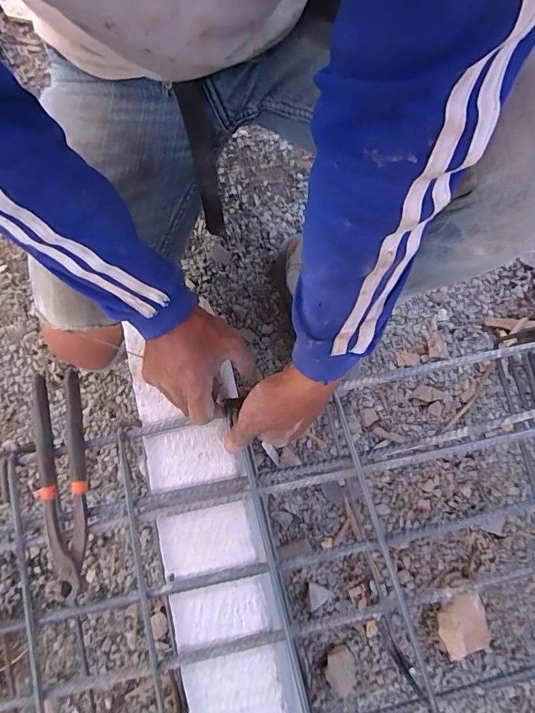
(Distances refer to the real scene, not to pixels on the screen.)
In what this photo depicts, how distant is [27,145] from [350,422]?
21.04 inches

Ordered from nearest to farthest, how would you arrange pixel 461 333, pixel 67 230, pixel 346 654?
pixel 67 230 → pixel 346 654 → pixel 461 333

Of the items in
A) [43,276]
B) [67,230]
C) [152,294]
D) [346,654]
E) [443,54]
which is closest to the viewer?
[443,54]

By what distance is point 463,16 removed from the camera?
0.564 feet

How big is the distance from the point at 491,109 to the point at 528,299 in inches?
22.73

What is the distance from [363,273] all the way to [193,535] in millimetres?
328

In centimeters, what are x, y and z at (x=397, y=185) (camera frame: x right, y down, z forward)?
(7.3, -9.6, 23.4)

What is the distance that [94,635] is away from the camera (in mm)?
613

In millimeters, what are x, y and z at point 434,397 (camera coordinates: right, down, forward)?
(263, 65, 657)

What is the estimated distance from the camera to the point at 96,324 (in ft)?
1.58

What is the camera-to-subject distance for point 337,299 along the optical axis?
0.30 m

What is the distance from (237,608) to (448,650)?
36.6 centimetres

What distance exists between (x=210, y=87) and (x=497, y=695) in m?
0.87

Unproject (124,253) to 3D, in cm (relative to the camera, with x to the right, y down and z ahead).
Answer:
(-12.2, -8.8, 35.7)

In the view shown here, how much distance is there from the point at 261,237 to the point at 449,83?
1.697 feet

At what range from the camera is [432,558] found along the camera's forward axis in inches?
24.63

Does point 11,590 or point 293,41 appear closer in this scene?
point 293,41

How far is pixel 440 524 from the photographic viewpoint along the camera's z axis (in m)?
0.64

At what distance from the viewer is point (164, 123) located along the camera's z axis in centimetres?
42.1

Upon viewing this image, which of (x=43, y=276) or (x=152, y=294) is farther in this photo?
(x=43, y=276)

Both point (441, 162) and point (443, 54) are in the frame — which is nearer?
point (443, 54)

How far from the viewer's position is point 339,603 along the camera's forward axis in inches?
24.39

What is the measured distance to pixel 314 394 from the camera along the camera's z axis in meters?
0.37
